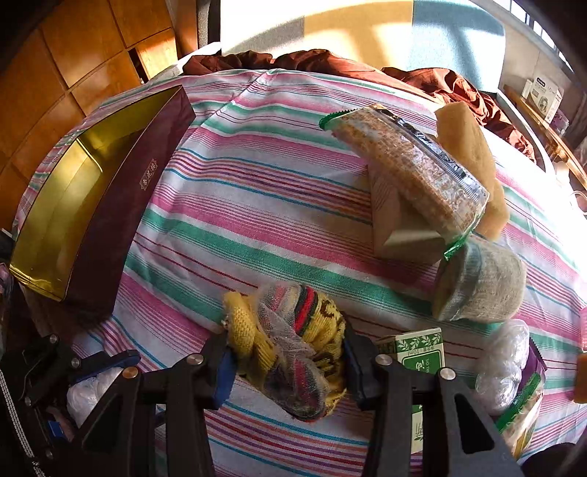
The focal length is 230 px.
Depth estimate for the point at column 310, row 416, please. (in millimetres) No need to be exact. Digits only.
76

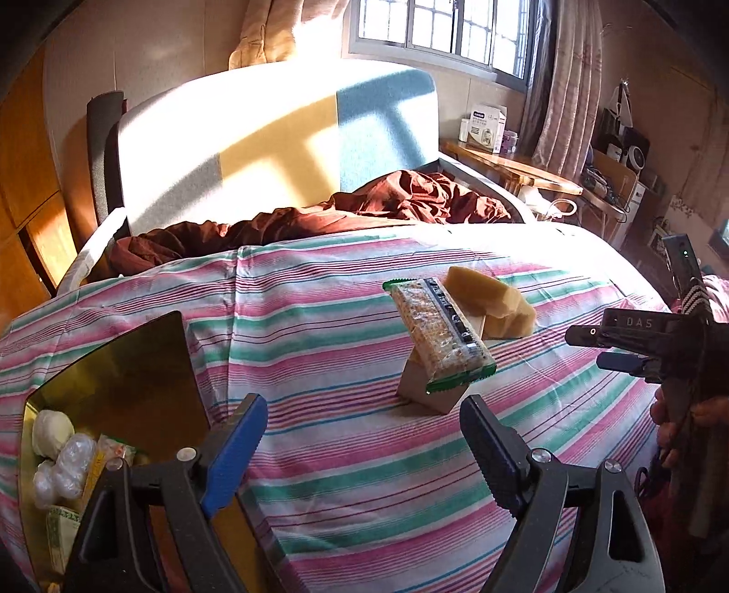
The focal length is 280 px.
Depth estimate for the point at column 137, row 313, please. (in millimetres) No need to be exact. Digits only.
286

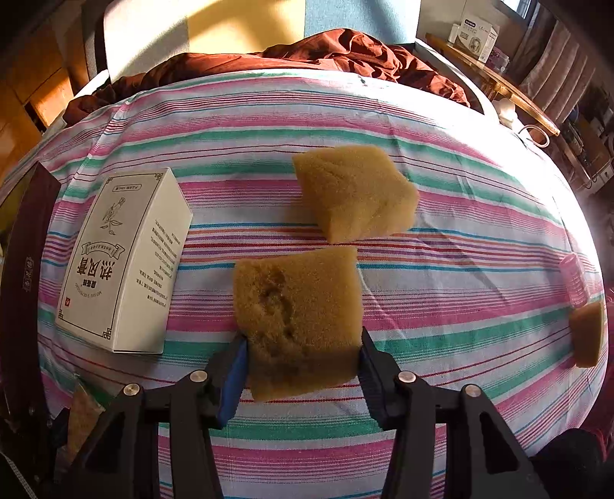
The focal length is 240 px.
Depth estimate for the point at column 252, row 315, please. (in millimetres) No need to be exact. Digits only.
104

